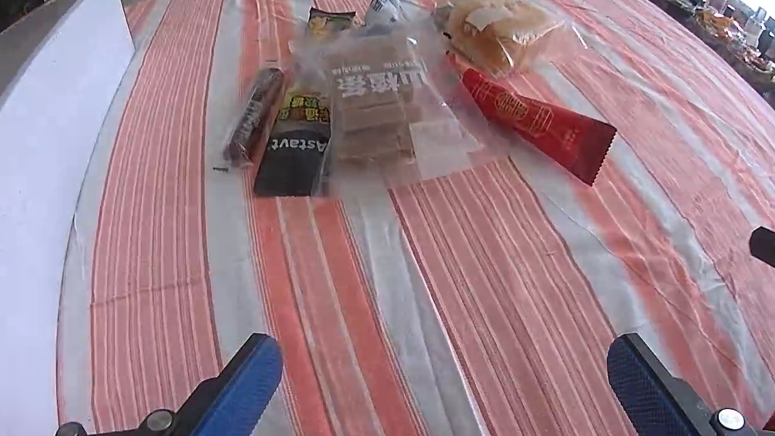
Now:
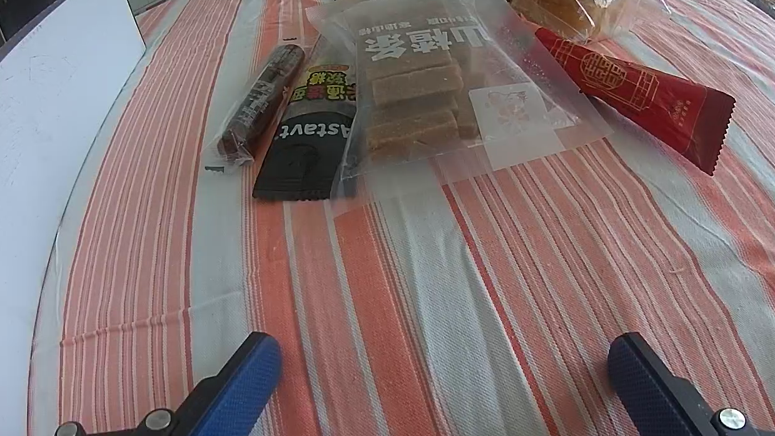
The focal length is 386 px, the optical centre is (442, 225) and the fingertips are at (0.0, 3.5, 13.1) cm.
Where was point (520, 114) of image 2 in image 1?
[443, 141]
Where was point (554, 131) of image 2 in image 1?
[467, 153]
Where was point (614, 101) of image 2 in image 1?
[518, 129]
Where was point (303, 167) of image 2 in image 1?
[290, 172]
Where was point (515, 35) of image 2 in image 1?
[447, 78]
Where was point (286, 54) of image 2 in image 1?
[271, 77]
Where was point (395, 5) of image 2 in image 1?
[359, 47]
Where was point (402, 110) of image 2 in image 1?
[362, 135]
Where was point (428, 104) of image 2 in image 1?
[381, 131]
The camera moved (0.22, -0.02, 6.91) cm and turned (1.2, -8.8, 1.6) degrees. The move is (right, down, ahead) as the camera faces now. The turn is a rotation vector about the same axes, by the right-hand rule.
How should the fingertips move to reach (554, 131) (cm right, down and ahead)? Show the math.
In image 1: (467, 153)
Lens distortion: too large to triangulate
Estimated depth ≈ 14.2 cm
Right of the camera ≈ 4.3 cm
Down from the camera ≈ -3.7 cm
Offset = (right, down, depth) - fingertips = (4.3, -3.7, 14.2) - (0.0, 3.5, 13.1) = (4.3, -7.2, 1.1) cm
Is that point where the fingertips would close? no
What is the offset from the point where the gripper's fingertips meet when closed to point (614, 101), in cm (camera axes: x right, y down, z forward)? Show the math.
In image 1: (518, 129)
Lens distortion: too large to triangulate
Estimated depth ≈ 16.6 cm
Right of the camera ≈ 8.3 cm
Down from the camera ≈ -6.0 cm
Offset = (right, down, depth) - fingertips = (8.3, -6.0, 16.6) - (0.0, 3.5, 13.1) = (8.3, -9.5, 3.5) cm
Is that point where the fingertips would close? no
